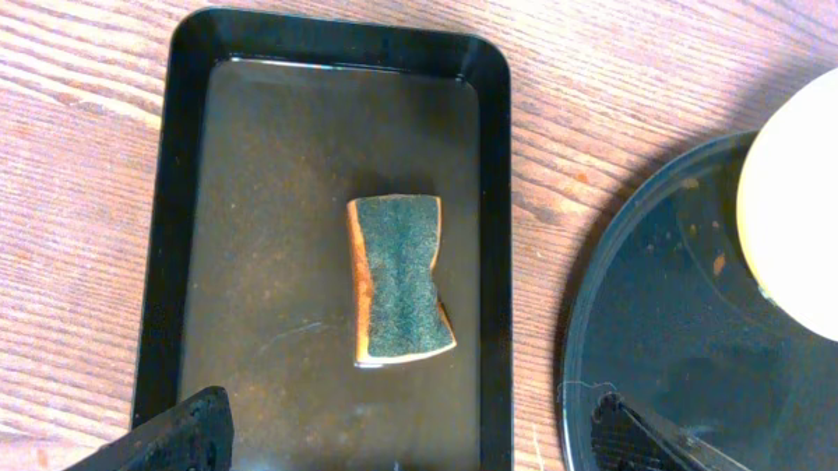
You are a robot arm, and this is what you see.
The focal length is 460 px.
> Tell me how far into the scene the sponge tray at (193,210) sits, measured from the camera. Answer in centimetres. Roughly is fine. Number only.
26
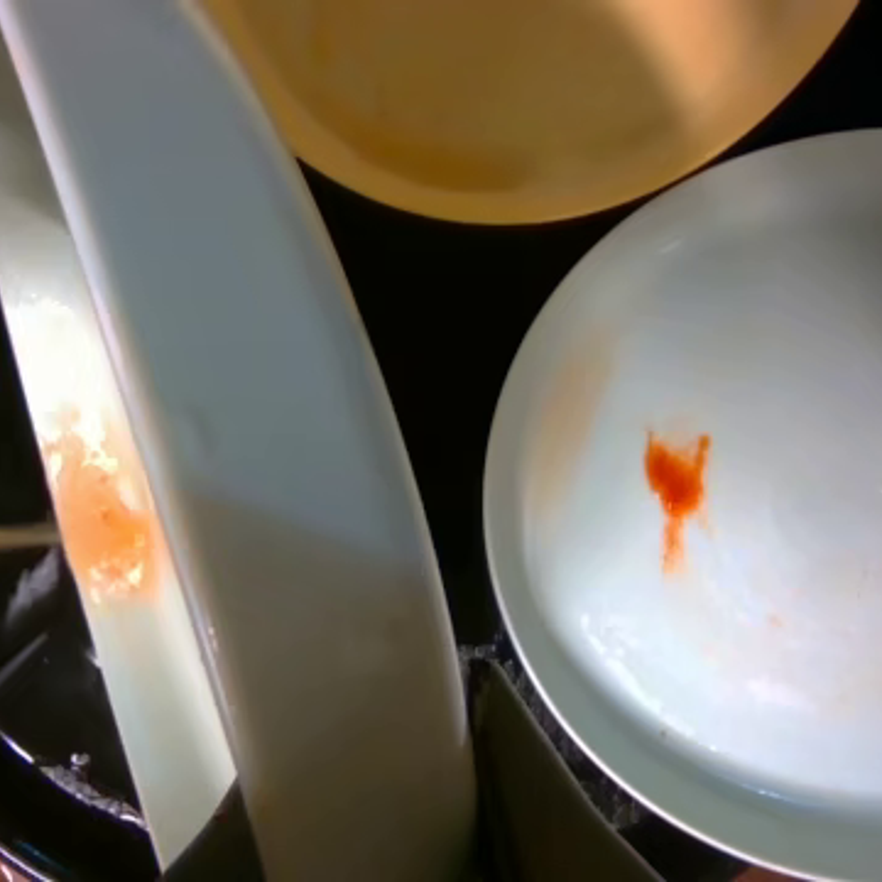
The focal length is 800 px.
> Tell me how far into the scene the pale yellow plate at (508,99) sits, measured from the camera. Answer in centimetres. Roughly is fine. Number only.
22
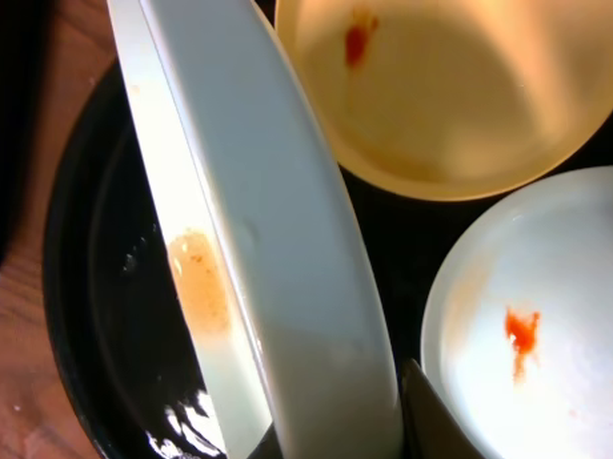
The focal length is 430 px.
> Tell me how far into the scene the round tray at (79,278) sits, measured from the camera. Answer in centimetres. Roughly is fine. Number only.
26
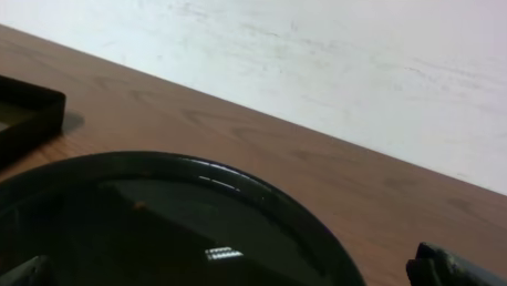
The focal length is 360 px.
> Tell me how far into the scene the tray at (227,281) sits, measured from the camera. Answer in centimetres. Roughly is fine. Number only.
31
